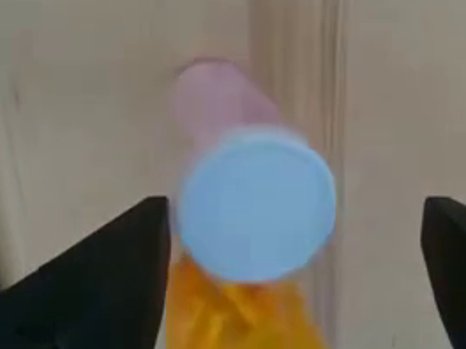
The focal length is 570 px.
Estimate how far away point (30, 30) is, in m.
0.14
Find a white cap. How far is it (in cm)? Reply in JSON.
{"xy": [256, 207], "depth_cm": 9.2}
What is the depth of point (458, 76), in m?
0.16
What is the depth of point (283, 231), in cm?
9.4
